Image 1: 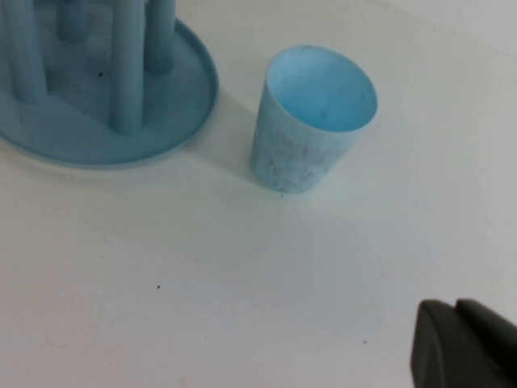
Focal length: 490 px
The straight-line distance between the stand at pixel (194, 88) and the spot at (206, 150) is 2.5 inches.
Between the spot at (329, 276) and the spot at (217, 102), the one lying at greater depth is the spot at (217, 102).
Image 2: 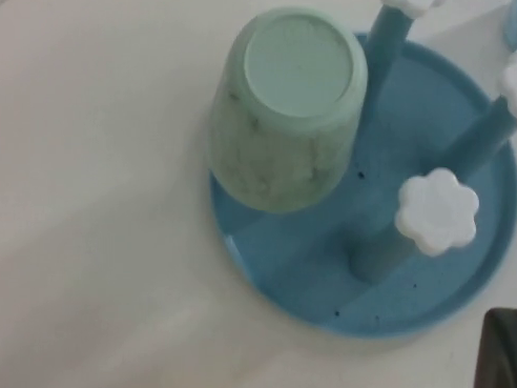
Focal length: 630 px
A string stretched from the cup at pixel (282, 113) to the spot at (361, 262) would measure 5.8 inches.
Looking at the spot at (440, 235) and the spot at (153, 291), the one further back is the spot at (153, 291).
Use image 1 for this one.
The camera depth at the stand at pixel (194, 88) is 16.2 inches.
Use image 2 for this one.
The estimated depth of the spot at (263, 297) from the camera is 15.4 inches.
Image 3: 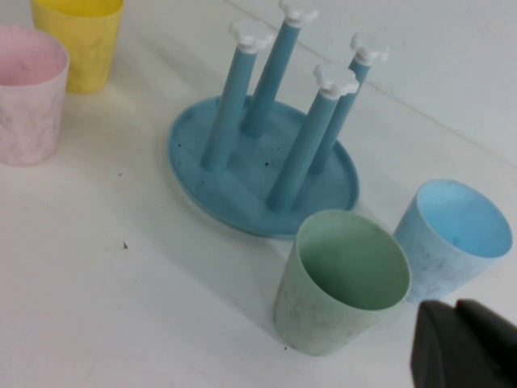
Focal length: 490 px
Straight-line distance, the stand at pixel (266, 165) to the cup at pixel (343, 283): 6.2 inches.
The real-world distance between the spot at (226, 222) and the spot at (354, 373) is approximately 6.0 inches.
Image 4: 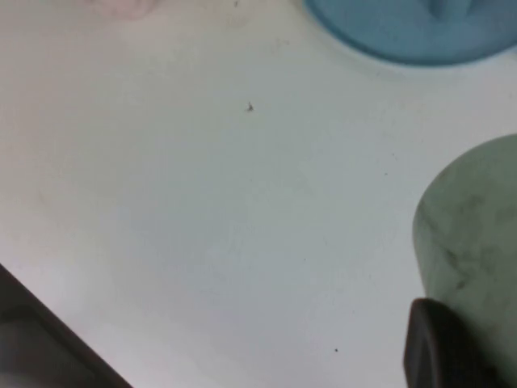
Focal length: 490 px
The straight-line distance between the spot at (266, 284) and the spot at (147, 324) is 3.6 inches.
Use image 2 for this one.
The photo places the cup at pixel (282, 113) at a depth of 10.3 inches.
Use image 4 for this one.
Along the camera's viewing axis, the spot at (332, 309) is 12.7 inches out.
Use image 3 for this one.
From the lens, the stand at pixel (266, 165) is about 18.7 inches away.
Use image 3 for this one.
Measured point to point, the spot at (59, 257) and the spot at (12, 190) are 2.8 inches apart.
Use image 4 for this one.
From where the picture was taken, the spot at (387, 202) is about 12.6 inches away.
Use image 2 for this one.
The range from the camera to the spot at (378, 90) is 15.6 inches.
